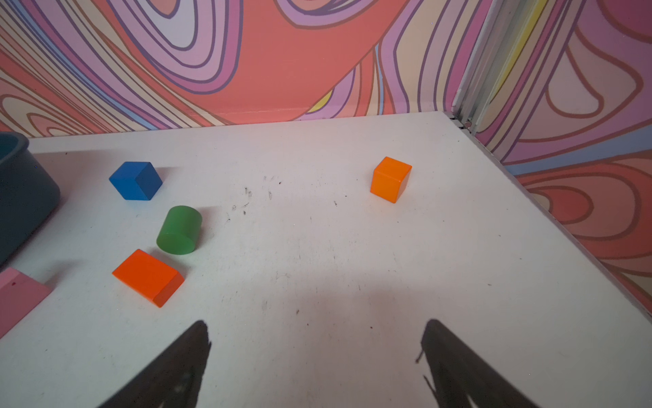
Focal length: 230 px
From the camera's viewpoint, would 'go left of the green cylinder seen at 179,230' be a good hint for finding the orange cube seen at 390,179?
No.
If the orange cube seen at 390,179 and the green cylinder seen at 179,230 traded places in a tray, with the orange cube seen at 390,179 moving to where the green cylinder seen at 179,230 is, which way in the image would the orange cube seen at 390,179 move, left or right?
Left.
